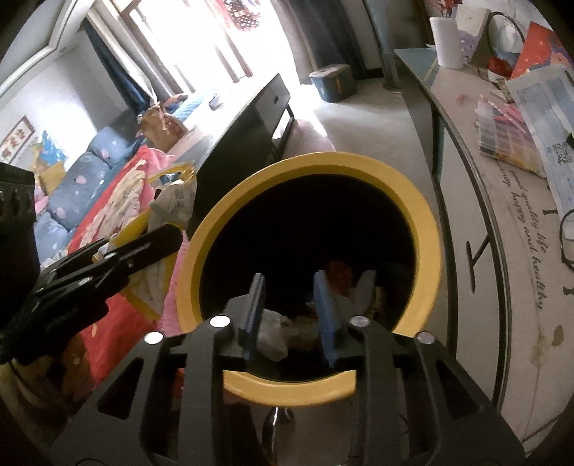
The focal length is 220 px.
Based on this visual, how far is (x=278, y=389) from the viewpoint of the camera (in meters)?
0.13

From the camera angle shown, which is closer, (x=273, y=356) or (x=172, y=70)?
(x=273, y=356)

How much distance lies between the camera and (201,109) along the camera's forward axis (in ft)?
4.17

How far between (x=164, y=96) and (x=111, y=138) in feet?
3.02

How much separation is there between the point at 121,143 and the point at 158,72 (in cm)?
105.2

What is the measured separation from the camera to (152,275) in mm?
118

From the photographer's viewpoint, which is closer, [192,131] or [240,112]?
[240,112]

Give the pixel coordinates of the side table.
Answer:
(520, 287)

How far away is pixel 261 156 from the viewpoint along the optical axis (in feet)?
3.32

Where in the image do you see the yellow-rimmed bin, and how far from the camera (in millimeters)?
(427, 229), 151 millimeters

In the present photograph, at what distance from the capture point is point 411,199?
174 mm

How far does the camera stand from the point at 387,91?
130.0cm

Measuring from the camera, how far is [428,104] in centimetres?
43.2

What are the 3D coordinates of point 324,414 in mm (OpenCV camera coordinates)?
(108, 530, 456)

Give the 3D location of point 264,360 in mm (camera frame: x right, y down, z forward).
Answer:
(-26, 154, 224)

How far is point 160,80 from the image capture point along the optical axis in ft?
6.42

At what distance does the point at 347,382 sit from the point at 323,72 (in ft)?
5.88

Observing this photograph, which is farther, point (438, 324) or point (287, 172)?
point (438, 324)

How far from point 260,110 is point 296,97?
0.95m
